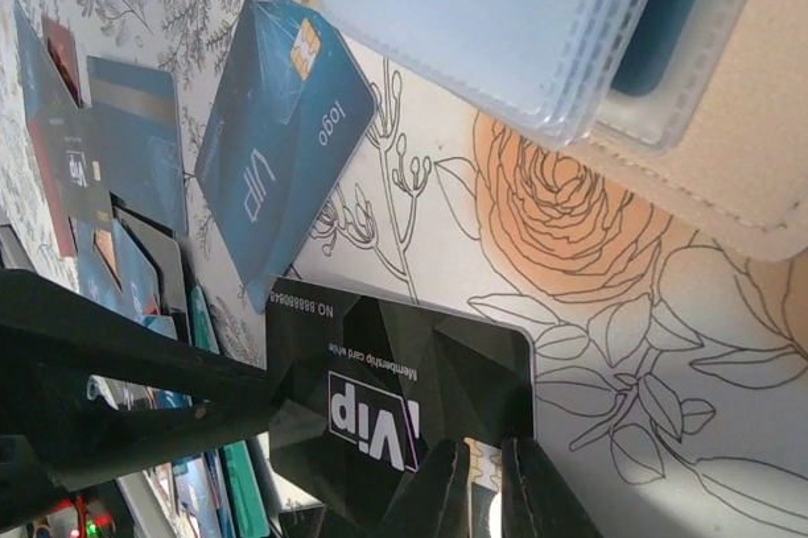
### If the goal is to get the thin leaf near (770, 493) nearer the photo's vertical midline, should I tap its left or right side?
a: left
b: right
b: right

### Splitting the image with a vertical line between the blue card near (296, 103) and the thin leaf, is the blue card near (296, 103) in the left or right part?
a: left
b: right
a: left

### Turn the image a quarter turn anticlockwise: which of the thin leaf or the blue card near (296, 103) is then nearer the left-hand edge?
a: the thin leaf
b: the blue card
b: the blue card

